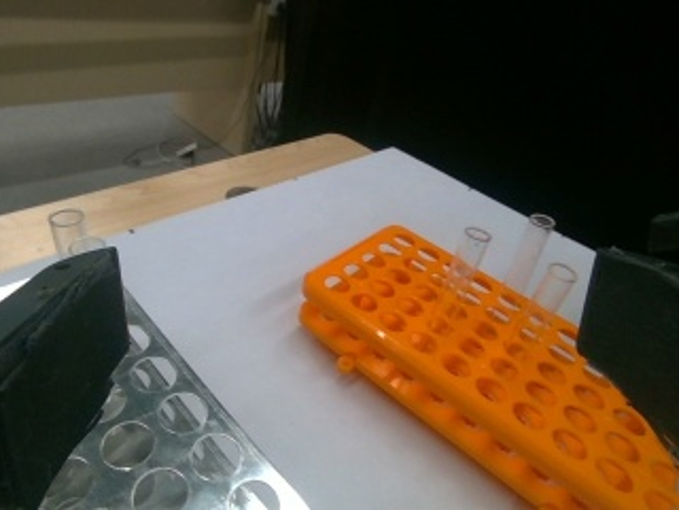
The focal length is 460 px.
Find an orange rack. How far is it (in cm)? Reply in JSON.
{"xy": [508, 392], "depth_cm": 25.9}
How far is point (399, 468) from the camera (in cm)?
26.4
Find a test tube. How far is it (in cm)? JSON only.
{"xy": [540, 228], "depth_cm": 28.7}
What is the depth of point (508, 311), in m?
0.321
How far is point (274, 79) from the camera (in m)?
1.808
